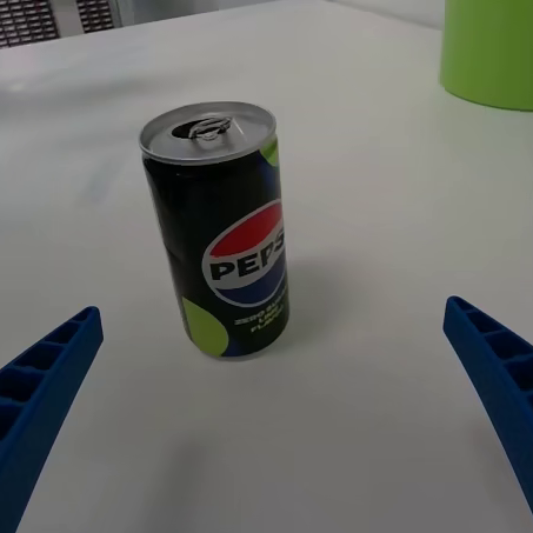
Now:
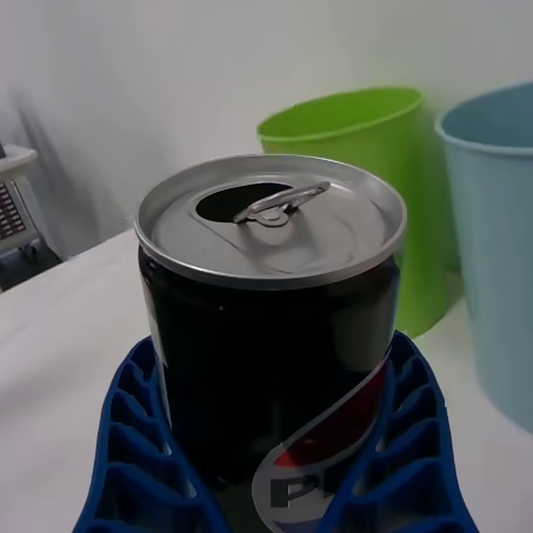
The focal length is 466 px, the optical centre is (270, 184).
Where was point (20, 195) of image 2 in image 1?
[116, 2]
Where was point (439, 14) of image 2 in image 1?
out of view
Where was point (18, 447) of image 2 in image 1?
[131, 114]
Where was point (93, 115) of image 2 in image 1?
out of view
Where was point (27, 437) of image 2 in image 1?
[139, 109]
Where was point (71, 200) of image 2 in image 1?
[169, 6]
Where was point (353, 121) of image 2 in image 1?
out of view
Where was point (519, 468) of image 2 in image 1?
out of view
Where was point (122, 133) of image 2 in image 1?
out of view
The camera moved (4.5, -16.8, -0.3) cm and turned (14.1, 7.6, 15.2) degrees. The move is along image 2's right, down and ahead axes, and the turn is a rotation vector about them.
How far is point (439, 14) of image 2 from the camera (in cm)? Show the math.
In image 1: out of view, so can't triangulate
Depth ≈ 42.8 cm
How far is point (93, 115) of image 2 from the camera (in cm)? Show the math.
In image 1: out of view, so can't triangulate
Depth ≈ 128.9 cm
